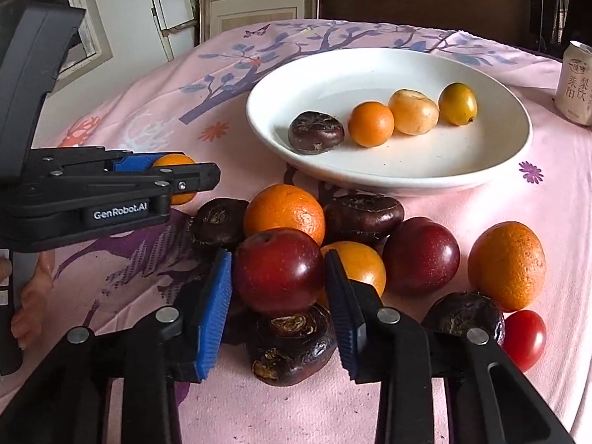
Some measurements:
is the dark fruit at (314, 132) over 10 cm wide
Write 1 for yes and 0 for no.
0
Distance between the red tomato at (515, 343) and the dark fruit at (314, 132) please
18.5 cm
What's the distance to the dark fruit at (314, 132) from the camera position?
21.9 cm
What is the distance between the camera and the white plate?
20.9 cm
